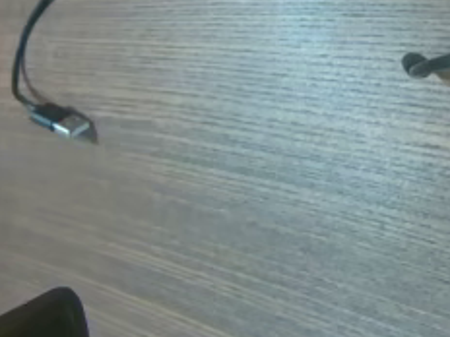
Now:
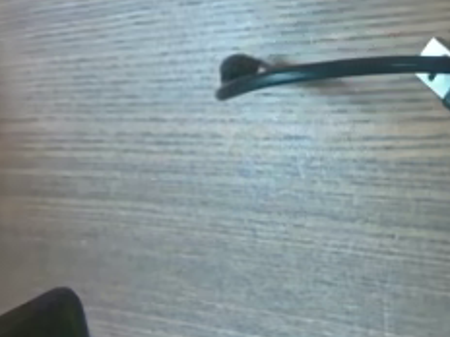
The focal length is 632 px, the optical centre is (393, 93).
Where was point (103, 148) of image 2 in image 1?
[255, 129]
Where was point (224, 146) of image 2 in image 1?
[365, 144]
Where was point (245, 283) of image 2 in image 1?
[367, 269]
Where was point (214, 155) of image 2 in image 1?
[356, 151]
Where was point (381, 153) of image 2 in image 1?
out of view
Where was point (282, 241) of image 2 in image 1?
[407, 236]
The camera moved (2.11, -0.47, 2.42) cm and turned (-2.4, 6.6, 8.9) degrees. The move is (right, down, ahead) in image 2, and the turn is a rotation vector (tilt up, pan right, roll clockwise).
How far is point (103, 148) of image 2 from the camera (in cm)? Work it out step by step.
In image 1: (255, 129)
Lens distortion: small
Without the rotation = (255, 129) rotated by (2.4, -6.6, -8.9) degrees = (183, 131)
Parallax in x = 183 - 103 = 80 px
Pixels from centre = 183 - 393 = -210 px
Depth = (focal length * move right - pixels from centre * move ahead) / parallax = (632 * 2.11 - (-210) * 2.42) / 80 = (1333.52 - (-508.2)) / 80 = 1841.72 / 80 = 23.0 cm
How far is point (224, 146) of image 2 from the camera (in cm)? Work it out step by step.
In image 1: (365, 144)
Lens distortion: small
Without the rotation = (365, 144) rotated by (2.4, -6.6, -8.9) degrees = (298, 127)
Parallax in x = 298 - 224 = 74 px
Pixels from centre = 298 - 393 = -95 px
Depth = (focal length * move right - pixels from centre * move ahead) / parallax = (632 * 2.11 - (-95) * 2.42) / 74 = (1333.52 - (-229.9)) / 74 = 1563.42 / 74 = 21.1 cm
